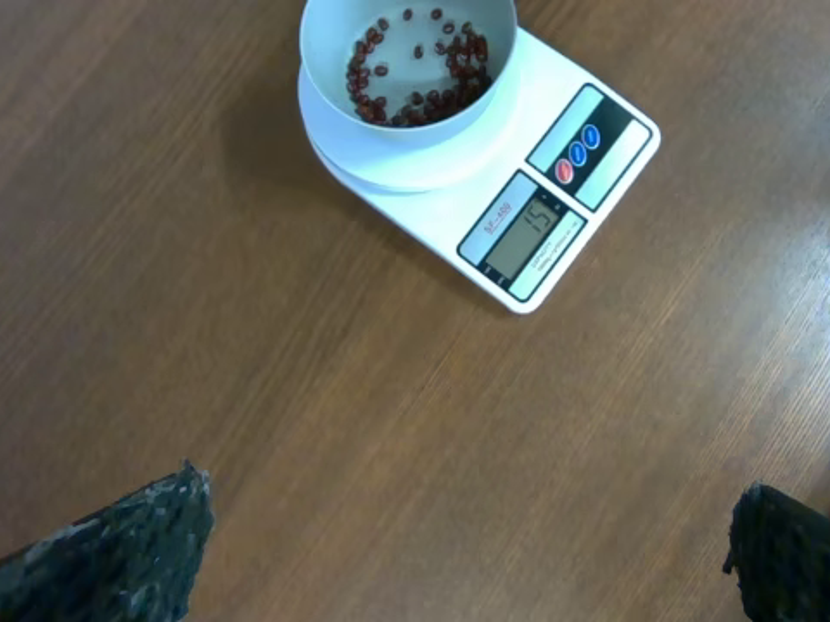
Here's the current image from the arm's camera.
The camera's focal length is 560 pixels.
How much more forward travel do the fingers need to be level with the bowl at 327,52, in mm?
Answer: 294
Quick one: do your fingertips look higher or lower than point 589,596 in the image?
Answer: higher
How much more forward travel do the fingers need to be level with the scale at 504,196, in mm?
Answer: 280
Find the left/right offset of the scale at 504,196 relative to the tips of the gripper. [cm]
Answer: right: 1.5
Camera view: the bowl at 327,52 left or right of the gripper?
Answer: left
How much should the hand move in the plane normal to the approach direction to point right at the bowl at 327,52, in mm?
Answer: left: 90, then up: 65
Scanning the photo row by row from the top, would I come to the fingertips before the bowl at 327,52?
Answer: no
